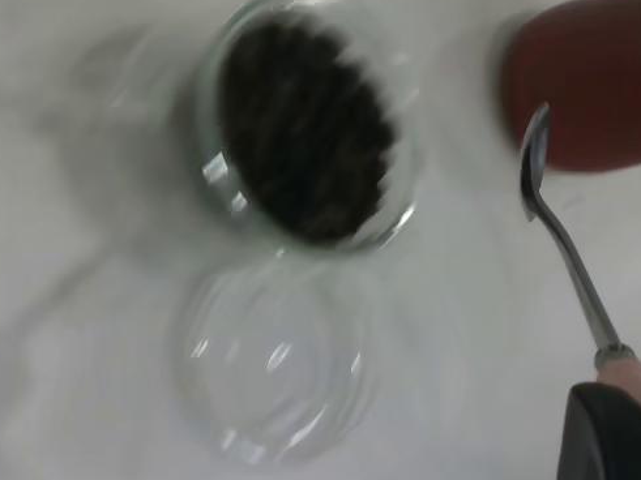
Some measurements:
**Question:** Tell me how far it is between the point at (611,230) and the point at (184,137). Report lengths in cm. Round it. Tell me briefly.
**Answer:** A string stretched from the point at (611,230) to the point at (184,137) would measure 29 centimetres.

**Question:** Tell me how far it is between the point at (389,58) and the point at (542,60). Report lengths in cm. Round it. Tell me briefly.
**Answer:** A string stretched from the point at (389,58) to the point at (542,60) would measure 16 centimetres.

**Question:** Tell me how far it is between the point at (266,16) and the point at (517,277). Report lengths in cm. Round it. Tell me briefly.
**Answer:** A string stretched from the point at (266,16) to the point at (517,277) would measure 24 centimetres.

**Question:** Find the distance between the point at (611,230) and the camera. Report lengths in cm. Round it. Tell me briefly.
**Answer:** The point at (611,230) sits 48 centimetres from the camera.

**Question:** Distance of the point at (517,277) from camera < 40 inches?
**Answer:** yep

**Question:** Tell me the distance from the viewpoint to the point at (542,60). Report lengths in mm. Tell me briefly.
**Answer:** In camera coordinates, the point at (542,60) has a depth of 401 millimetres.

